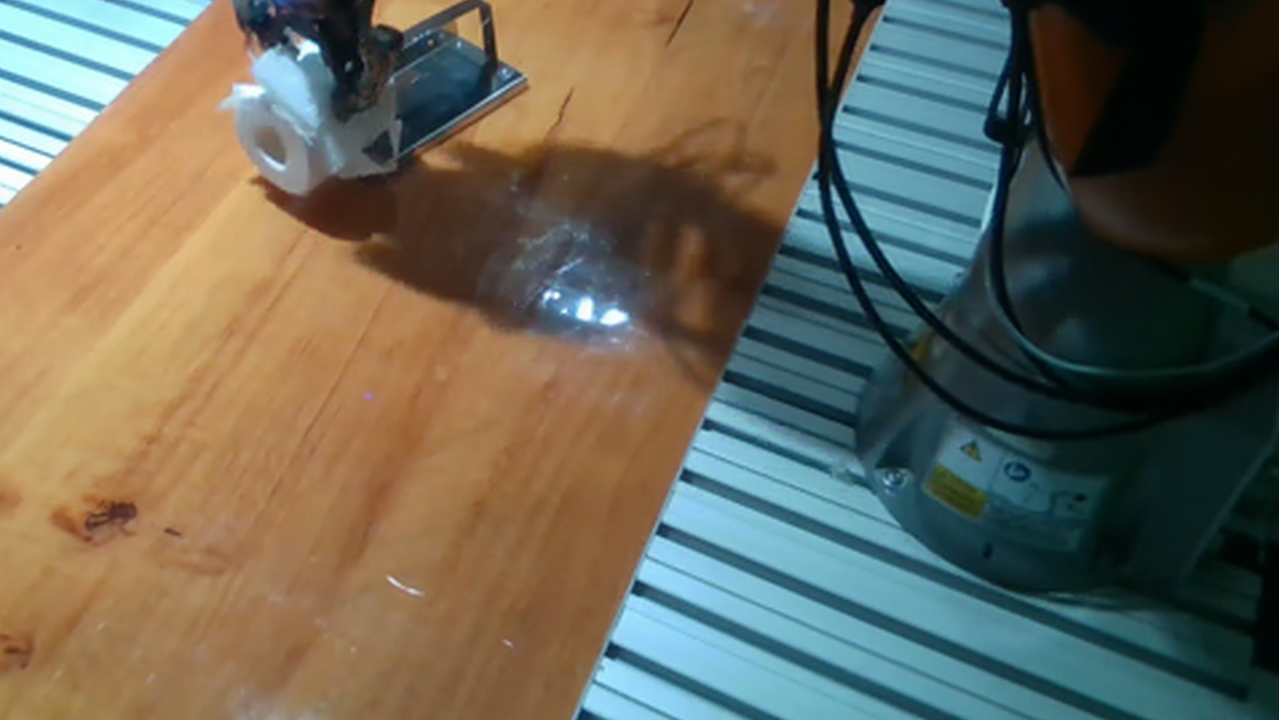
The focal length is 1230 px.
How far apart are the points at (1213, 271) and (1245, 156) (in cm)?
5.5
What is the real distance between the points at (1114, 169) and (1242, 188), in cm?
4.6
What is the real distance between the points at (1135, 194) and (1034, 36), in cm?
7.7
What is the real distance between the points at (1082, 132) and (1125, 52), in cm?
3.8
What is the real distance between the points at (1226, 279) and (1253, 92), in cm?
8.5
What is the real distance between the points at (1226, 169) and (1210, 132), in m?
0.017
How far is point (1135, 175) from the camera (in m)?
0.500
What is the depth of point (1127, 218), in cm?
51.2
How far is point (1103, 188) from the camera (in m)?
0.512
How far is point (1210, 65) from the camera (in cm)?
47.1
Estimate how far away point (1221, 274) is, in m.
0.510
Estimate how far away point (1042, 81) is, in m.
0.517
